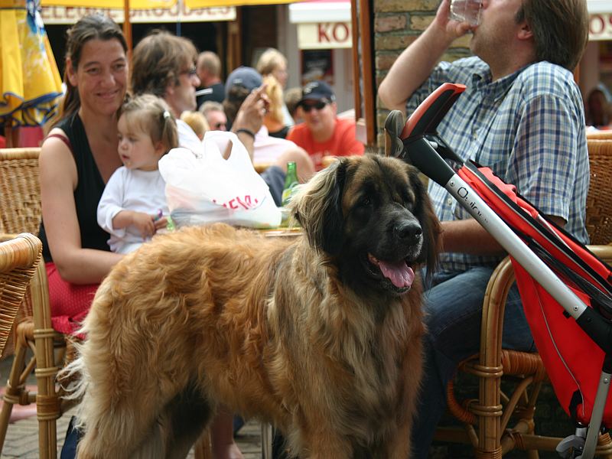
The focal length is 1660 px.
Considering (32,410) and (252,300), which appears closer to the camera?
(252,300)

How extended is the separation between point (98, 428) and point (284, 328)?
3.82 feet

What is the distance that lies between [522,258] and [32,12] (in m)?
8.34

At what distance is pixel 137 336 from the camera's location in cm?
625

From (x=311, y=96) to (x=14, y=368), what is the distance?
24.9 feet

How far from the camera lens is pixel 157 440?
677cm

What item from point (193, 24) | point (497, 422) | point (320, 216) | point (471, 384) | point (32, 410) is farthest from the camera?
point (193, 24)

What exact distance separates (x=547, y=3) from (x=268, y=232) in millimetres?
1547

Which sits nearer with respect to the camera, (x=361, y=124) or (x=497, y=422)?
(x=497, y=422)

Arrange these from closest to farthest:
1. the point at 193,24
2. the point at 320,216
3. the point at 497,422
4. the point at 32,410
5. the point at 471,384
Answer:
the point at 320,216 < the point at 497,422 < the point at 471,384 < the point at 32,410 < the point at 193,24

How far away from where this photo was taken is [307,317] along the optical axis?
18.0 ft

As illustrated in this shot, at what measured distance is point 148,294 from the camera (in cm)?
623

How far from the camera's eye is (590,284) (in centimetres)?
530

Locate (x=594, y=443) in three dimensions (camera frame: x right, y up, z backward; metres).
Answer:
(0.90, -0.67, -5.19)

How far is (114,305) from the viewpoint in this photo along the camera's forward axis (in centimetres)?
637

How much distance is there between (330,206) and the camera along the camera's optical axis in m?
5.38

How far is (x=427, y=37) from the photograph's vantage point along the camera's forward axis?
746 centimetres

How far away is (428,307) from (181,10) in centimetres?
1938

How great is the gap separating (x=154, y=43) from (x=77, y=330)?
3.84 meters

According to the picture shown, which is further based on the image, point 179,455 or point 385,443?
point 179,455

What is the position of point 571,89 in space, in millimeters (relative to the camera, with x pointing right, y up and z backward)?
(1056, 558, -6578)

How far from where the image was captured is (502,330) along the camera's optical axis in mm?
6355

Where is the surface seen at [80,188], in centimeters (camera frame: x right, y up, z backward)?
(-112, 20, -822)
